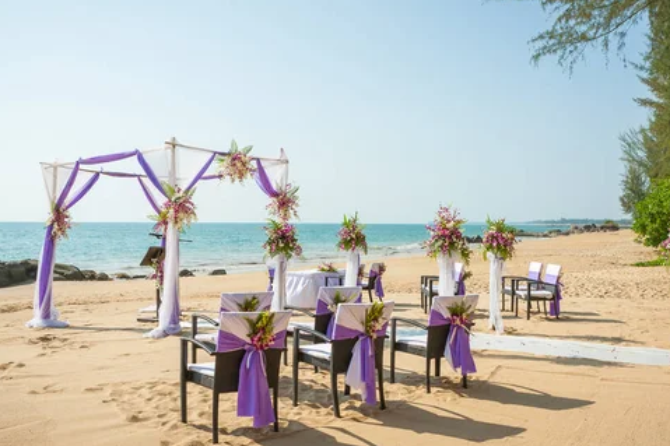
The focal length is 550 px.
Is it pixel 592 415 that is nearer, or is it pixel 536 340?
pixel 592 415

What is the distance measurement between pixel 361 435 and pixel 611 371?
138 inches

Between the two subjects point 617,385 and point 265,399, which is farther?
point 617,385

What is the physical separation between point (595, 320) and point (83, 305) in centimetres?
1095

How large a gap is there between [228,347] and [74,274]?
1970cm

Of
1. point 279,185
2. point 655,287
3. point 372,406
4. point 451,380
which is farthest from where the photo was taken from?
point 655,287

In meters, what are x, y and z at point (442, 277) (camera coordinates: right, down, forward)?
(1.61, 0.82, 8.36)

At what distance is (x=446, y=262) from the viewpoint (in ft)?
27.4

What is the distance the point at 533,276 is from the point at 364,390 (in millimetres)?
7170

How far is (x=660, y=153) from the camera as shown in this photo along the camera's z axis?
24634 millimetres

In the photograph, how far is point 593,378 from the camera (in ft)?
19.5

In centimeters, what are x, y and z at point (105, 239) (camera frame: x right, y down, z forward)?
(-2564, 188, 6101)

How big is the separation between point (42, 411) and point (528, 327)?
7.21 m

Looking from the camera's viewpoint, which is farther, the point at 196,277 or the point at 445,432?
the point at 196,277

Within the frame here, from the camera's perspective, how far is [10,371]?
238 inches

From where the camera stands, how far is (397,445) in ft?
13.2

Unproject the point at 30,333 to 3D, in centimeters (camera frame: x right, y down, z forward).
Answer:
(-490, 177, 871)

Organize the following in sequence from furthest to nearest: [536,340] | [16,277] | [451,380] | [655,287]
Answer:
[16,277]
[655,287]
[536,340]
[451,380]

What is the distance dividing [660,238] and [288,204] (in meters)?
15.4

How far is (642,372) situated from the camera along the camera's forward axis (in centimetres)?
613

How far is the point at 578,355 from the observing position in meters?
7.03

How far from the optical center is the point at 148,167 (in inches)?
345

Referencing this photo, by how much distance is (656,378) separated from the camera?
5.87 meters
